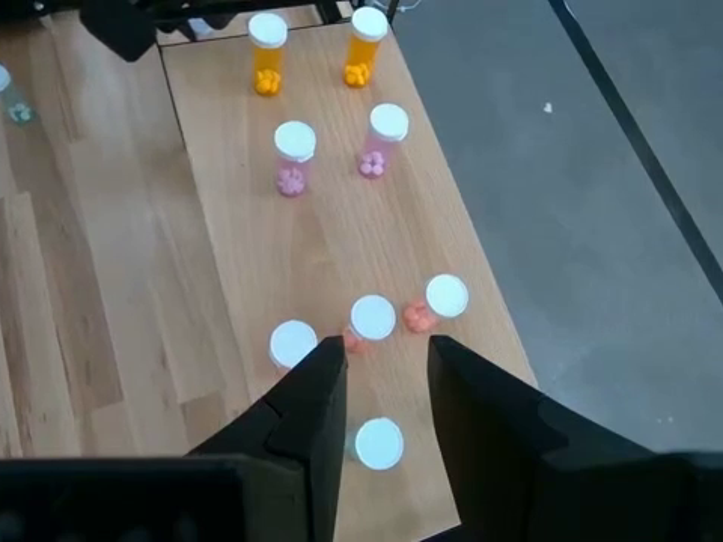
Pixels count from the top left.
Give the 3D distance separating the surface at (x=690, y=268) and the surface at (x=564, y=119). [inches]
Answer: Best guess: 25.8in.
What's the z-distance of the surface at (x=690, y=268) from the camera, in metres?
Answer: About 1.625m from the camera.
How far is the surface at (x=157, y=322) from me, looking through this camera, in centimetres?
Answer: It's 45.7cm away.
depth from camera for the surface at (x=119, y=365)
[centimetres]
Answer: Roughly 43.9cm.
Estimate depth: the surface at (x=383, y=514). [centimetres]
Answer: That's 30.8cm.
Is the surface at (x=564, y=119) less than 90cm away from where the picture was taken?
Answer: no
